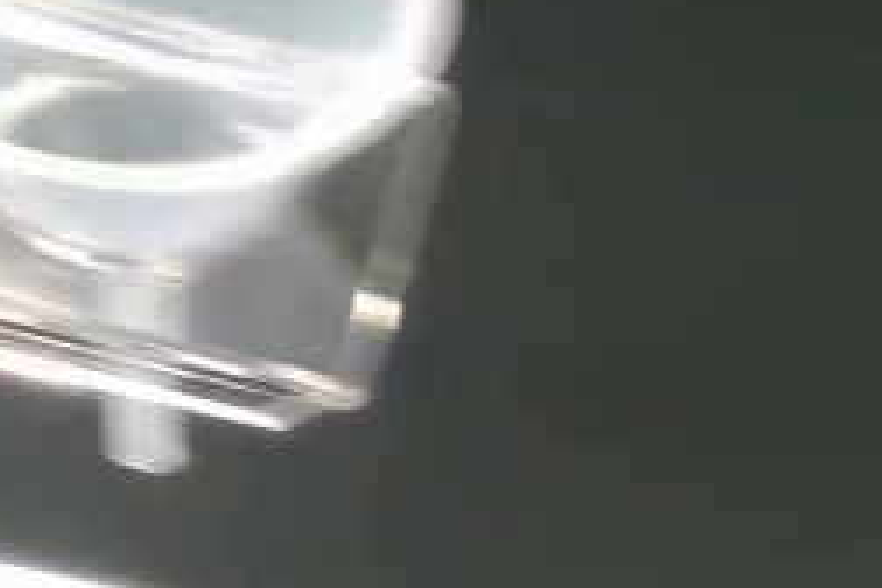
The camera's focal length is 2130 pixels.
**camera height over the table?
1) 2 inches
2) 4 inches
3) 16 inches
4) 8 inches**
3) 16 inches

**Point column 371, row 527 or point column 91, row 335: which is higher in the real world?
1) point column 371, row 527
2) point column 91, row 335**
2) point column 91, row 335

